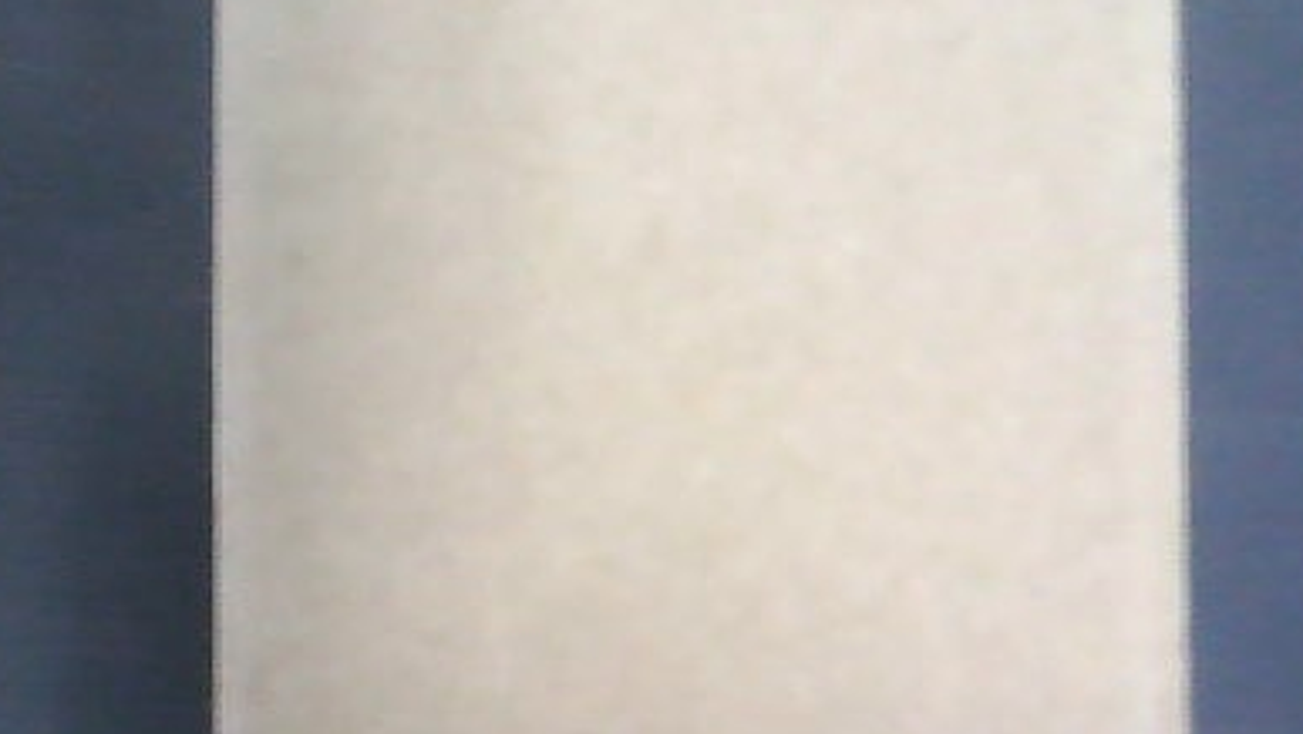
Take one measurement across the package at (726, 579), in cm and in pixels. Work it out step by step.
Actual span ~ 5.3 cm
Opposite edges: (217, 579), (1186, 579)
Span in the image = 1186 - 217 = 969 px
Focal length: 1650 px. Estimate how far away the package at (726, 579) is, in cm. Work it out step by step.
Depth = focal length * actual span / span in the image = 1650 * 5.3 / 969 = 9.0 cm
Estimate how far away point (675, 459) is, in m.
0.090
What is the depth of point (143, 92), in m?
0.277
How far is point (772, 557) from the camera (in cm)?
9.0
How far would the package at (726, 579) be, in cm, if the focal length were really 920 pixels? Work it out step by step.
Depth = focal length * actual span / span in the image = 920 * 5.3 / 969 = 5.0 cm
